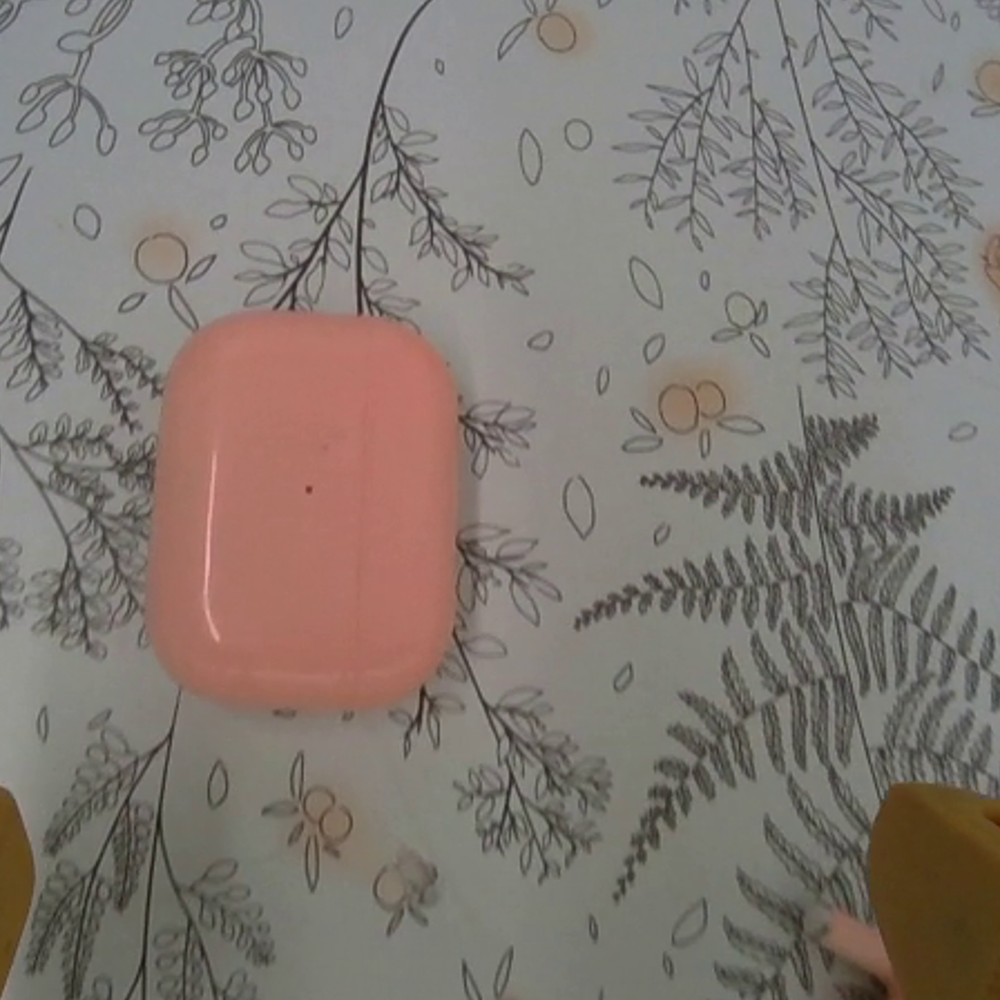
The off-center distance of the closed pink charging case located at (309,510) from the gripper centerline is 0.8 inches left.
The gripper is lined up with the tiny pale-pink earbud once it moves 2.6 inches right and 2.1 inches down.
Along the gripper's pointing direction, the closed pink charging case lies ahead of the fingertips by 1.7 inches.
